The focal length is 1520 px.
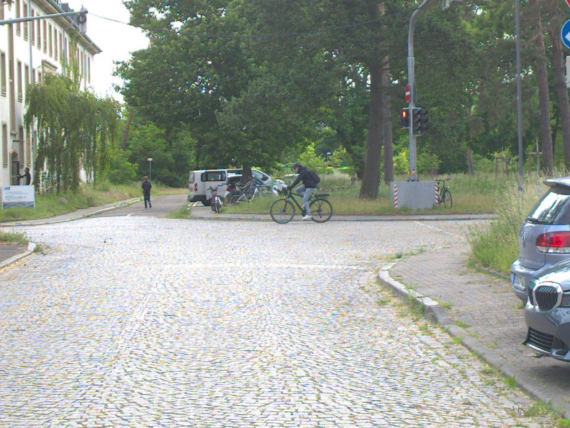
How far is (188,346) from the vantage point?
13441 millimetres

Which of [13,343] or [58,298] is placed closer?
[13,343]

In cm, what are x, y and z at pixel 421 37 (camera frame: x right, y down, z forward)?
(472, -607, 5250)

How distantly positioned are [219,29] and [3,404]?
58.9 m

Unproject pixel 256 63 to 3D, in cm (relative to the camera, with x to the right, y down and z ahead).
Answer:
(-126, -663, 6730)

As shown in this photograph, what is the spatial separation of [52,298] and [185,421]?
10.1m

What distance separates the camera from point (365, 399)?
10387mm

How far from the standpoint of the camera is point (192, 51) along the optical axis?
67364mm

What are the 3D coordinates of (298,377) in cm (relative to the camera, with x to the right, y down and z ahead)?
(10, 122, 1138)

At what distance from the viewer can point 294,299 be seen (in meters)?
18.5

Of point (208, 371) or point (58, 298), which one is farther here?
point (58, 298)

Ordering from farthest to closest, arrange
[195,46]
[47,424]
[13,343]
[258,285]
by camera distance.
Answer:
[195,46]
[258,285]
[13,343]
[47,424]

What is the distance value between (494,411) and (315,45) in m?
44.8

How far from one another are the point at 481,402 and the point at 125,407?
2.44m

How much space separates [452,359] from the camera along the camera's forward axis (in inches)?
504

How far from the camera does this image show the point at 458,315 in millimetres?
15635

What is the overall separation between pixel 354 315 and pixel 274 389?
5.70 meters

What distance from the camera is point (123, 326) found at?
15.4 m

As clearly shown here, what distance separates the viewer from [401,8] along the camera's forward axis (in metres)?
55.8

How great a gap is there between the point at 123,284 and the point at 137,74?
50.6m

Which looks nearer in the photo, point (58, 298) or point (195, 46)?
point (58, 298)

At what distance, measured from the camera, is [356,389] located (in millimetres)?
10794

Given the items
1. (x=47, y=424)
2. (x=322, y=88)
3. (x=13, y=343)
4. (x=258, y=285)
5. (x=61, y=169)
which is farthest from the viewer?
(x=61, y=169)
